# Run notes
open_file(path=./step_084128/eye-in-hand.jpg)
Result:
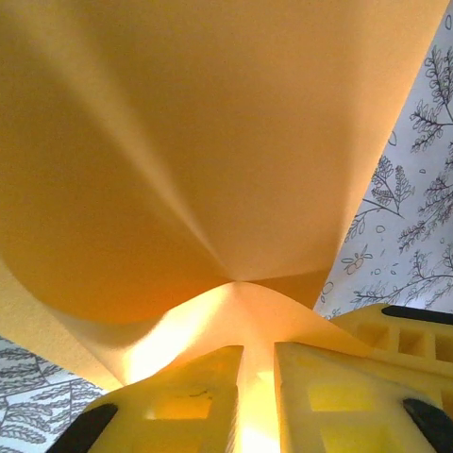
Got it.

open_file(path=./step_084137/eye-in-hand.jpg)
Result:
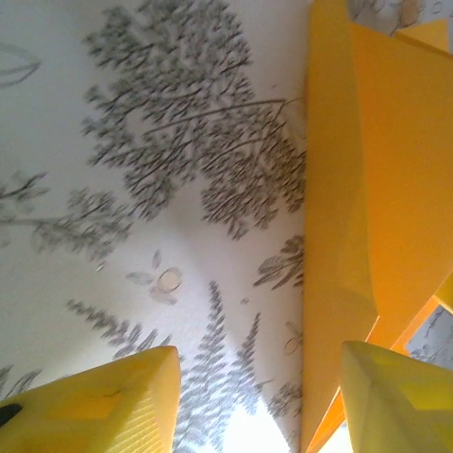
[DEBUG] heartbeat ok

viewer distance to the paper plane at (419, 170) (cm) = 11.1
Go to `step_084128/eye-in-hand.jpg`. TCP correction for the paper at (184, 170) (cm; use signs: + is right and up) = -1.7, +4.8
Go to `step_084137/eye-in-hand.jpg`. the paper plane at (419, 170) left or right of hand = right
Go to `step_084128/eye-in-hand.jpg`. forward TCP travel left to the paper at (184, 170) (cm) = 0.9
